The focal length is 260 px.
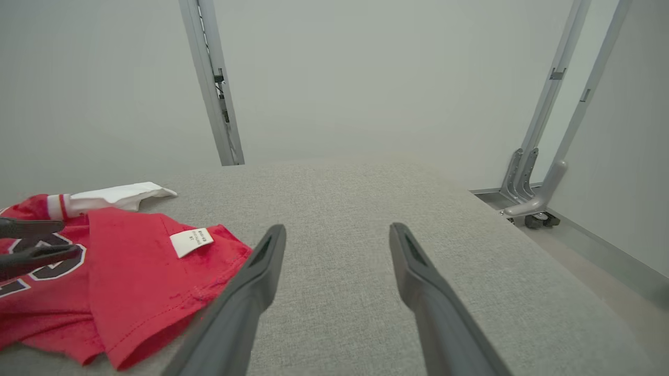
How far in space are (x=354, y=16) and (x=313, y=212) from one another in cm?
58.2

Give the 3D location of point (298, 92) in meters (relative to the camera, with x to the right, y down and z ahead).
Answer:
(-0.100, -0.320, 0.705)

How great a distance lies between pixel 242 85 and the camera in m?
0.671

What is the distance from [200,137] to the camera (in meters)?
0.708

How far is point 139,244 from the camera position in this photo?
0.221 meters

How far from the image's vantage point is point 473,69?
0.757m

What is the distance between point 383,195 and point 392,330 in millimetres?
203

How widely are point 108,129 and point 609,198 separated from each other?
1.372m

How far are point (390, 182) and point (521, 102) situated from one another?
0.760 metres

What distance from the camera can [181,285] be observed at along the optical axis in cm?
20.1

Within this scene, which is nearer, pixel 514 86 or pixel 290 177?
pixel 290 177

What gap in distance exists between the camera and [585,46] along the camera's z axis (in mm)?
752

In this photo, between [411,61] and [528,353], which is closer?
[528,353]

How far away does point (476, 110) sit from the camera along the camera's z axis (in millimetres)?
831

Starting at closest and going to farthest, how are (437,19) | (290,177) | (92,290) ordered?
(92,290) < (290,177) < (437,19)

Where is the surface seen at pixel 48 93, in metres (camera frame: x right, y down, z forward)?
(-0.690, -0.277, 0.580)

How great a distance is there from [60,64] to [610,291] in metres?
1.538

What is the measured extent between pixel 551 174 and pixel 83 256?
1143mm

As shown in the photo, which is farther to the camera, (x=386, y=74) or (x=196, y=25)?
(x=386, y=74)

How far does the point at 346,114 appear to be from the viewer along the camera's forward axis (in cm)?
76.4

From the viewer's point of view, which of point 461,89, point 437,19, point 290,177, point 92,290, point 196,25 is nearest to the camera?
point 92,290

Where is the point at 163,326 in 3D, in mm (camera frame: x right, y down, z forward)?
(-119, 82, 175)

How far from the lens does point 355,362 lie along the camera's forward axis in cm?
18.2
